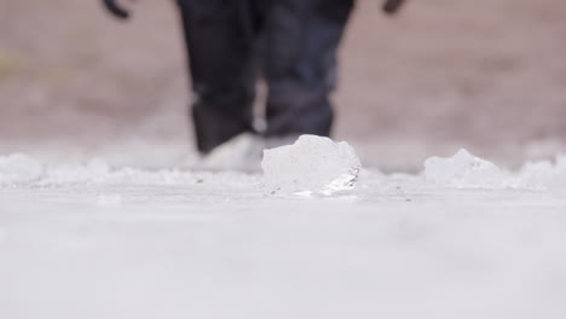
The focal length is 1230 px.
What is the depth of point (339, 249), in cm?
113.3
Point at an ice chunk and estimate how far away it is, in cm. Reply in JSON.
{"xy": [311, 167], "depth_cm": 151.2}
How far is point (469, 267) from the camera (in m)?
1.098
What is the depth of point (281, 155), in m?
1.534
